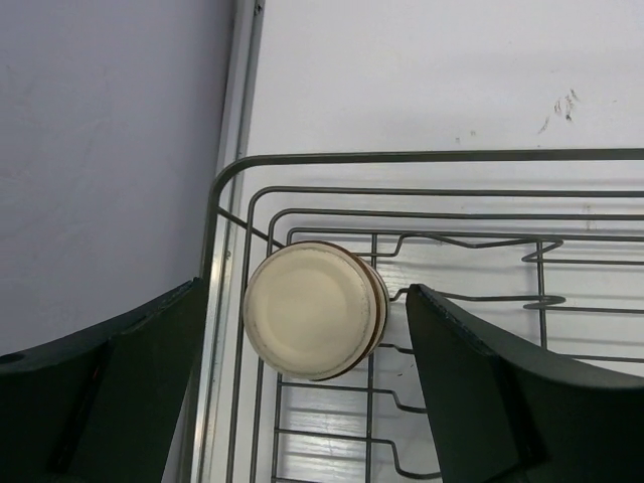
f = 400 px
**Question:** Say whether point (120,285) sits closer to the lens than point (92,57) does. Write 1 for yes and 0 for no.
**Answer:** 0

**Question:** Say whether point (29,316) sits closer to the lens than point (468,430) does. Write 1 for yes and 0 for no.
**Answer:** 0

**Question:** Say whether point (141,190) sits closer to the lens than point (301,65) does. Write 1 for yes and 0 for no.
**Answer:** 1

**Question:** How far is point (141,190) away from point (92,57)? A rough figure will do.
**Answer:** approx. 8cm

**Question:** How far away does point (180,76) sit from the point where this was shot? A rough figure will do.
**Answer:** approx. 30cm

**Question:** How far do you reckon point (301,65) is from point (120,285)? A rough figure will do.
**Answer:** approx. 23cm

